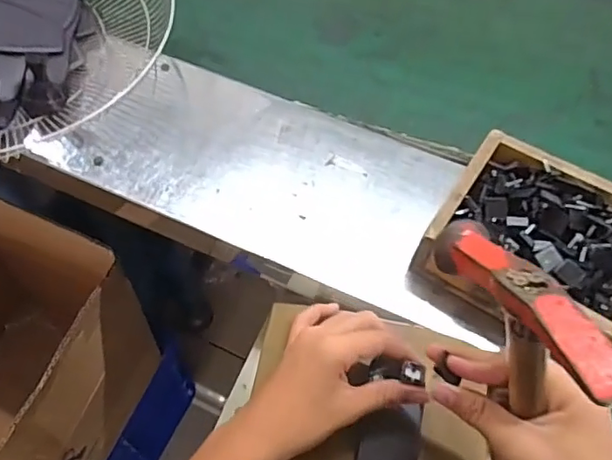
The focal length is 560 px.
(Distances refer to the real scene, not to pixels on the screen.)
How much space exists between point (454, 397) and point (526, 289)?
0.10 metres

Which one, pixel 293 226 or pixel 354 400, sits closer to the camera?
pixel 354 400

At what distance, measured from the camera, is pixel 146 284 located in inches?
40.10

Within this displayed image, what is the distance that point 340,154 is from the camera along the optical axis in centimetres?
60.5

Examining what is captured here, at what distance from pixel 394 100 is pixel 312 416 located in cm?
44.8

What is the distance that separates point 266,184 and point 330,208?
70 mm

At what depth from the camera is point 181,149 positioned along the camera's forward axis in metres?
0.60

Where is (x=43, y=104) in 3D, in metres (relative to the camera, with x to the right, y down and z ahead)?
(-0.283, -0.132, 0.590)

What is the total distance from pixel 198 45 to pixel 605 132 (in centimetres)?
50.3

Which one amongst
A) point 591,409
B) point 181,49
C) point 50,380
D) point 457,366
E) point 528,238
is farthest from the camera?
point 181,49

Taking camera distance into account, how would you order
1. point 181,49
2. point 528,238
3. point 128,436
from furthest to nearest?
point 128,436, point 181,49, point 528,238

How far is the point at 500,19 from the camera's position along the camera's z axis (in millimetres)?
775

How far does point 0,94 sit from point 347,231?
1.274 ft

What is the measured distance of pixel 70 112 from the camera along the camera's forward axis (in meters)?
0.60

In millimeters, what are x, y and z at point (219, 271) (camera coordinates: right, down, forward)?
(-213, 104, 1331)

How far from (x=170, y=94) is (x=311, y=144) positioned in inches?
6.93

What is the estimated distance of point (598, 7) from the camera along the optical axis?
798 mm

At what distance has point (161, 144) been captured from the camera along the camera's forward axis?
1.959 ft

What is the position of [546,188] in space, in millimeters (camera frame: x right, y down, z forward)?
(216, -35, 524)

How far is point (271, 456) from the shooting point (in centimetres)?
36.3

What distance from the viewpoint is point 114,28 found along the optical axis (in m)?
0.67

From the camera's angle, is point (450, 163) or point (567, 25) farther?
point (567, 25)

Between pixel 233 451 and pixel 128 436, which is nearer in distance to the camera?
pixel 233 451
